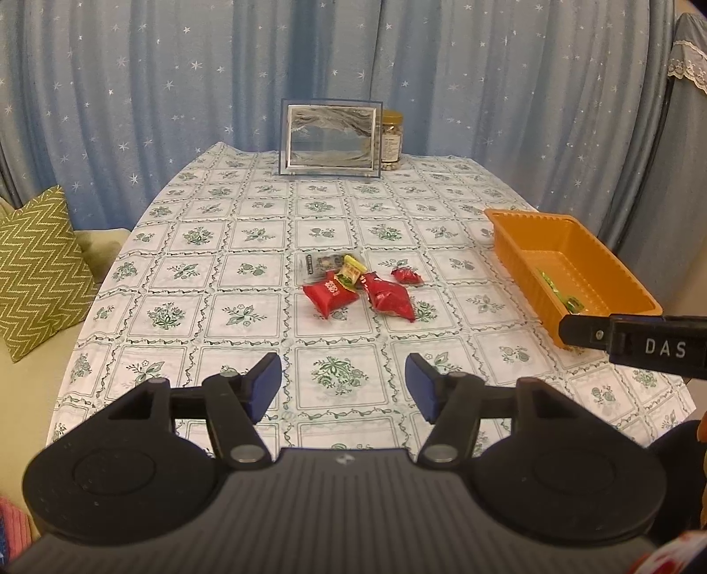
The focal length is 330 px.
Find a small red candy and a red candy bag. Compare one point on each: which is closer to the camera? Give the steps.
Small red candy: at (403, 273), depth ≈ 42.1 cm
Red candy bag: at (327, 293), depth ≈ 36.4 cm
Comparison: 36.4 < 42.1
Closer to the camera: red candy bag
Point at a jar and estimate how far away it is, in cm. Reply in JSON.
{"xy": [391, 122], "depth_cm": 70.0}
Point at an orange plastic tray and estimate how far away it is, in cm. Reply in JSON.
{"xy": [534, 242], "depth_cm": 50.5}
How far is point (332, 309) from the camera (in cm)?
37.3
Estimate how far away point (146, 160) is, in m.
0.82
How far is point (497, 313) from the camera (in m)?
0.39
